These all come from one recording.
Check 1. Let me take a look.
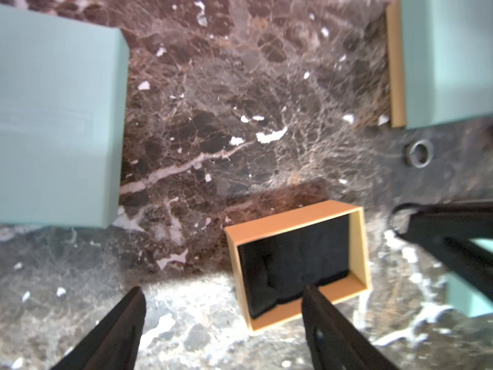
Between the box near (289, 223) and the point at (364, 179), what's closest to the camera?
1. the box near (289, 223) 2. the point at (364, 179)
1
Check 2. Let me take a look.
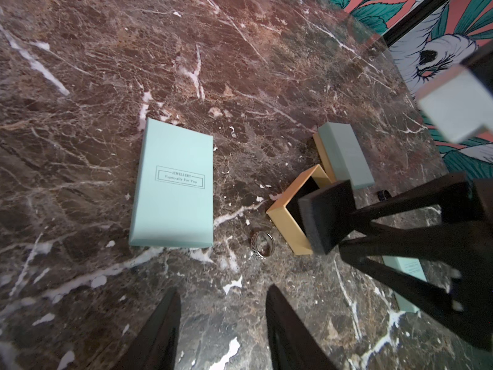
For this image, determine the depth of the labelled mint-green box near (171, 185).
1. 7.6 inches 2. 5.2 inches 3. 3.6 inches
2
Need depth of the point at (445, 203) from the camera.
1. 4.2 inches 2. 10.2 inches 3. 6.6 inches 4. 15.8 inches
3
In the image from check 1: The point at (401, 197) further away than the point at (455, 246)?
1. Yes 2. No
1
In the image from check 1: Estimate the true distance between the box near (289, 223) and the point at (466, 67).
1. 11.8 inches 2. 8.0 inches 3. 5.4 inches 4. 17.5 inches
3
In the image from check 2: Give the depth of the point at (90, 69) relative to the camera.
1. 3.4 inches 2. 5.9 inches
2
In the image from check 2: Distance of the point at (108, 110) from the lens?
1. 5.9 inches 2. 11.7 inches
1
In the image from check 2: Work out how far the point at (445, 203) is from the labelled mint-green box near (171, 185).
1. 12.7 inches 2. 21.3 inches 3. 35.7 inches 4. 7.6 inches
4
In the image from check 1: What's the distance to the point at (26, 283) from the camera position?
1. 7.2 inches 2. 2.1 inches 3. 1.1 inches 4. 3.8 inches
4
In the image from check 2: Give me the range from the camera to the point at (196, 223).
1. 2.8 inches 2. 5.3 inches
2
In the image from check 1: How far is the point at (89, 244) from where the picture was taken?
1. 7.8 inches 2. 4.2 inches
2
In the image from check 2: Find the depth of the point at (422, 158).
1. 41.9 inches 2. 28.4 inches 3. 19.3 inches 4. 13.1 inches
3
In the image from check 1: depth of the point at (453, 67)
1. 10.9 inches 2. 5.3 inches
2
